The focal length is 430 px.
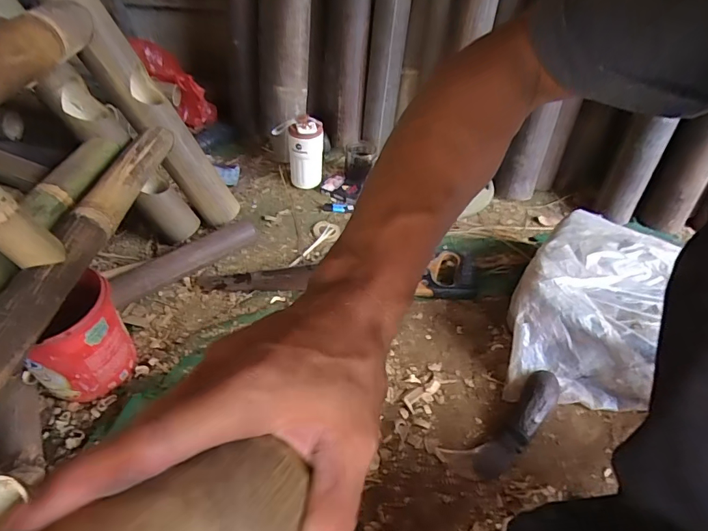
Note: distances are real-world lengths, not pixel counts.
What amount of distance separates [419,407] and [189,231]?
55.3 cm

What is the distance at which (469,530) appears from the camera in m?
0.541

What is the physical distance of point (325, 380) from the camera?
176mm

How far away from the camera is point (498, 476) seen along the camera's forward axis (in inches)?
23.40

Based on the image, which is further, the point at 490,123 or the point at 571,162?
the point at 571,162

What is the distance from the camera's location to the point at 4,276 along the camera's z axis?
482mm

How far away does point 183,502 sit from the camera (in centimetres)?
12.9

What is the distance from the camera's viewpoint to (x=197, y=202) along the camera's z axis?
838 millimetres

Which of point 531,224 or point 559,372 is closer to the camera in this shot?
point 559,372

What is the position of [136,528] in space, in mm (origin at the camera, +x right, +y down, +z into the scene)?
(-61, 74, 116)

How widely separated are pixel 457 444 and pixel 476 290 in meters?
0.297

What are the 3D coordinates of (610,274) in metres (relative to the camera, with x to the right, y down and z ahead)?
(0.400, 0.015, 0.726)

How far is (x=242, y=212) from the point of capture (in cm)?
93.1

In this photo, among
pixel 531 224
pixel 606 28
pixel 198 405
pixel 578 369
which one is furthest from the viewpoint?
pixel 531 224

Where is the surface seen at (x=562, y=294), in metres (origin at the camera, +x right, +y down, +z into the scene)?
(0.312, 0.044, 0.687)

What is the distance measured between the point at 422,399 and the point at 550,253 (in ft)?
1.080

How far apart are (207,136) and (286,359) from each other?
3.490 feet

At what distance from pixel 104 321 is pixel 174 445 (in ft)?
1.622

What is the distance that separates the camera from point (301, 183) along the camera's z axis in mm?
1015

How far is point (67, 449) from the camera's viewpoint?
1.744 ft

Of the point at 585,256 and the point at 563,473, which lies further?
the point at 585,256

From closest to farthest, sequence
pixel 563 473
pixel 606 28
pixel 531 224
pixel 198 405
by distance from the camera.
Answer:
1. pixel 198 405
2. pixel 606 28
3. pixel 563 473
4. pixel 531 224

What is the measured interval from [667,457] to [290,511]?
249 mm
